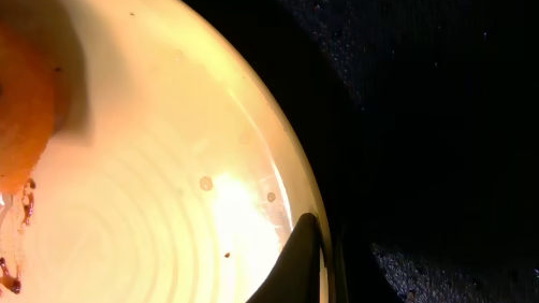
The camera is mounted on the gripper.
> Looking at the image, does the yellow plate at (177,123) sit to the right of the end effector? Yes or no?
No.
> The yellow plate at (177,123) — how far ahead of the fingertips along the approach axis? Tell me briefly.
2.2 cm in the pointing direction.
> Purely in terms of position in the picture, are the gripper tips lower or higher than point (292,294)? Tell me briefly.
The gripper tips are higher in the picture.
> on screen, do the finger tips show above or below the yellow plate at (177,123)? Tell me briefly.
In the picture, the finger tips are below the yellow plate at (177,123).
